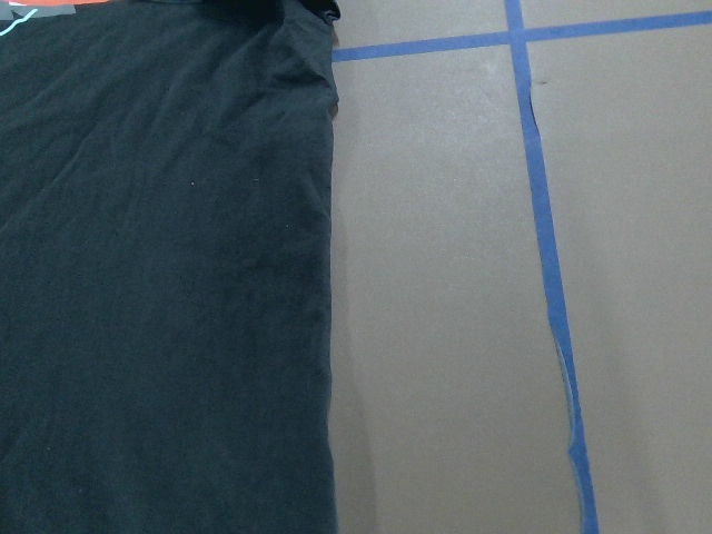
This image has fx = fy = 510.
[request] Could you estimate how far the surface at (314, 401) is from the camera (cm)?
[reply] It's roughly 27.2 cm from the lens.
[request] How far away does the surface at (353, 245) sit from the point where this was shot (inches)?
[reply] Around 12.1 in.
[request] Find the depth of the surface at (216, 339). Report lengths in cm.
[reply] Estimated at 29.5 cm.
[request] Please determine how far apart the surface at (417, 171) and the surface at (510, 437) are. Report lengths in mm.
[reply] Approximately 161 mm.
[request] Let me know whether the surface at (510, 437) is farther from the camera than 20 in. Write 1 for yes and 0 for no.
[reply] 0
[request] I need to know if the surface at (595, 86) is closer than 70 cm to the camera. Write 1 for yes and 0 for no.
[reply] 1
